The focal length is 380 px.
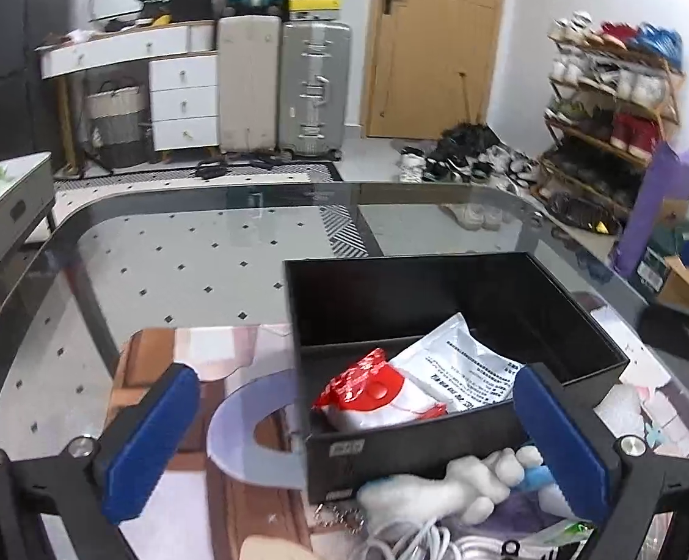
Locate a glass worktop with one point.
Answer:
(164, 266)

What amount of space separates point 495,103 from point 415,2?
932 mm

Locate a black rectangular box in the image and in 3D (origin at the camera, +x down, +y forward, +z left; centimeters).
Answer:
(397, 296), at (1.1, 24.6, -3.5)

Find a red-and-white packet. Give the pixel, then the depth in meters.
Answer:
[371,394], 0.202 meters

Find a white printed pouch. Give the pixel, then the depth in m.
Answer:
(457,364), 0.246 m

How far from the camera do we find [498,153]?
1.94 m

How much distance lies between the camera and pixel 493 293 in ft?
0.86

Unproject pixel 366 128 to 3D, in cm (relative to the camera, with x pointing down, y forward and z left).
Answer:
(-99.3, 231.9, -14.2)

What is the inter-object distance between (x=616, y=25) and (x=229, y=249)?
5.873 feet

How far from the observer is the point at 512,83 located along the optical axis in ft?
6.86

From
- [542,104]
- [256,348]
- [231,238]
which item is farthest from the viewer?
[542,104]

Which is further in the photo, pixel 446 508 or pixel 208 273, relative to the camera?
pixel 208 273

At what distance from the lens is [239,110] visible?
5.458 ft

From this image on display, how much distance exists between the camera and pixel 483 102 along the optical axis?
2319 mm

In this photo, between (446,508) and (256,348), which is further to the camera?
(256,348)

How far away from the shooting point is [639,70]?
39.45 inches

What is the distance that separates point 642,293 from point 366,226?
1276 millimetres

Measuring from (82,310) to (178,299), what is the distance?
0.10 meters

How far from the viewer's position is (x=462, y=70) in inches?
84.94

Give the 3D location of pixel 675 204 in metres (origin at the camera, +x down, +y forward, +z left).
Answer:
(-0.262, 0.986, -1.251)

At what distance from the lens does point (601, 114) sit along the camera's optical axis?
1.28m
